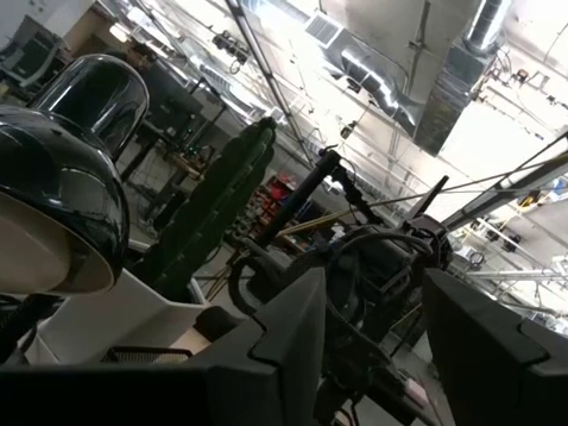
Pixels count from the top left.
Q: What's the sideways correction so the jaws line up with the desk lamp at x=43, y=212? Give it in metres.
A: I'd say 0.148 metres to the left.
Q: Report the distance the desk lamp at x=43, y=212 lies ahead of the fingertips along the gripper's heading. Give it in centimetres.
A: Estimated 6.9 centimetres.
